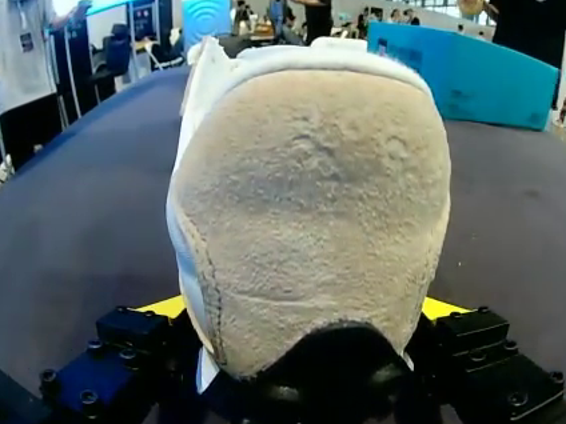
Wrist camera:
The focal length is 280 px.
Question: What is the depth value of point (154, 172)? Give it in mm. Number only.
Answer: 246

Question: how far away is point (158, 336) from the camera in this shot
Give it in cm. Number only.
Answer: 7

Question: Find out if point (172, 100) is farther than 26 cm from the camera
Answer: Yes.

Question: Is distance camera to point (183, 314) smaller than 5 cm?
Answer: No.

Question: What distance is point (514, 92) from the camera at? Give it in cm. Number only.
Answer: 32

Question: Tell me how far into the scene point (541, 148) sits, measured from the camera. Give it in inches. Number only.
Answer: 12

